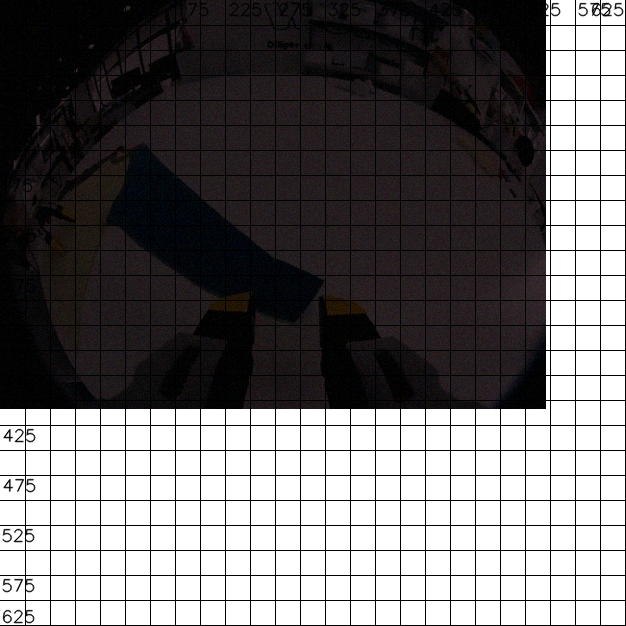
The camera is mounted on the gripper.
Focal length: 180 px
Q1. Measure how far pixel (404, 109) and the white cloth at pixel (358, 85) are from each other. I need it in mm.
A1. 189 mm

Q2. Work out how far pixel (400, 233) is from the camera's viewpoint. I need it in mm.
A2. 175 mm

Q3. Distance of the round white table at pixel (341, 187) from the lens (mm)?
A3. 216 mm

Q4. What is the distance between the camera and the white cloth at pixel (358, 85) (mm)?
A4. 470 mm

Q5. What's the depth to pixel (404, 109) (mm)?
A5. 461 mm

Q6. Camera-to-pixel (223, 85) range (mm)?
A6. 572 mm

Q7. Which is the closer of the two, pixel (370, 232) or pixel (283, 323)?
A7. pixel (283, 323)

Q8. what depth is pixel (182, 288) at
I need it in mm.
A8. 143 mm

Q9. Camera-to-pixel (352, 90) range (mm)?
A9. 491 mm

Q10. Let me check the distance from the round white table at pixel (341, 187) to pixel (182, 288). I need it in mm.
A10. 211 mm

